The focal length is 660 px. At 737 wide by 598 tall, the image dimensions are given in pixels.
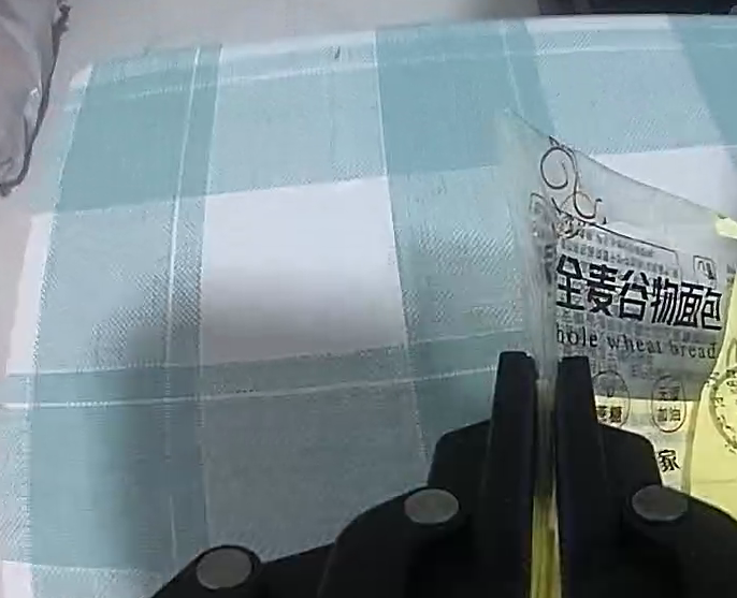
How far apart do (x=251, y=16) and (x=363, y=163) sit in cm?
78.0

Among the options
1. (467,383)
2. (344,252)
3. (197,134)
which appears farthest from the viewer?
(197,134)

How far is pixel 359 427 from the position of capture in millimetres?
216

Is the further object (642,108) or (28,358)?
(642,108)

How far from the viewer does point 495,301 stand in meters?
0.23

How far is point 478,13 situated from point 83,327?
32.37 inches

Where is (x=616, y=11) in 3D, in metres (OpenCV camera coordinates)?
(0.205, -0.247, 0.498)

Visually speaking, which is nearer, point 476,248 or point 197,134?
point 476,248

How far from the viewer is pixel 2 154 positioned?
2.511ft

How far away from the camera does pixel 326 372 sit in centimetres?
22.5

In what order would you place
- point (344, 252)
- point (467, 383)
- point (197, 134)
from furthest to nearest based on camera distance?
point (197, 134) → point (344, 252) → point (467, 383)

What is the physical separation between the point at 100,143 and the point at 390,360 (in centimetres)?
16.4

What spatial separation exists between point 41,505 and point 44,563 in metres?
0.02

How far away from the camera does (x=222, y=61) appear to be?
11.40 inches

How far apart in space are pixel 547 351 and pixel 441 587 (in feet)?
0.18

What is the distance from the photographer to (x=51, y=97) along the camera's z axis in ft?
2.90

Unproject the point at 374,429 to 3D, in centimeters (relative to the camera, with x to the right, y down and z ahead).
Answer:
(0.1, 4.3, 21.5)

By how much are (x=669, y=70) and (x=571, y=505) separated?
25.6 cm

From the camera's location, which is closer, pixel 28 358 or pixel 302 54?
pixel 28 358

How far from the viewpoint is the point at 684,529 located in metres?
0.07

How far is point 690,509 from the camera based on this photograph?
74 mm

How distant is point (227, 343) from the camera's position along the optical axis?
232mm

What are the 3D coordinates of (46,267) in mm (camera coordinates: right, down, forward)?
(-135, -8, 251)
